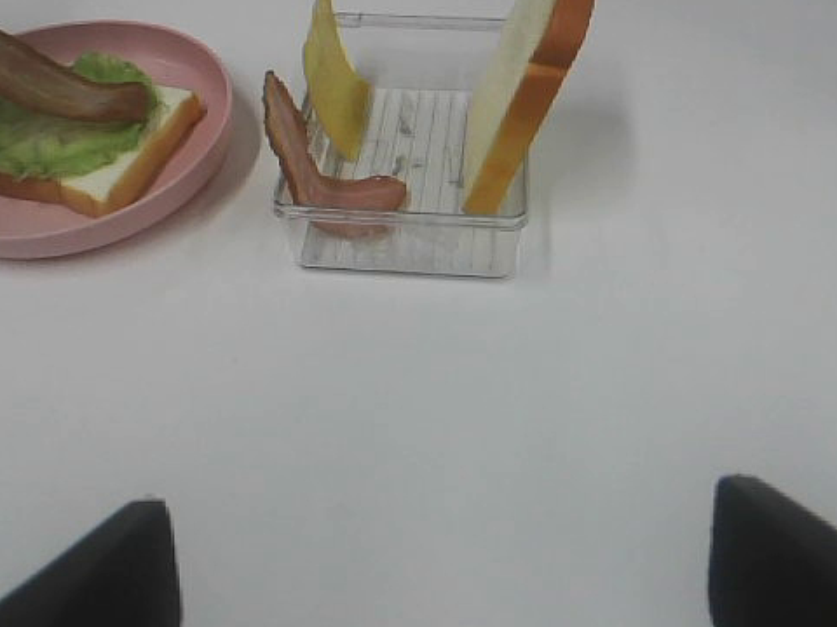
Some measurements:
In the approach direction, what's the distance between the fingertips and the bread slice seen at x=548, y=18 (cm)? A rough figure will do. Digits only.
35
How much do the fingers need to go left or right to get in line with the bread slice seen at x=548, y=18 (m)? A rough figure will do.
right 0.06
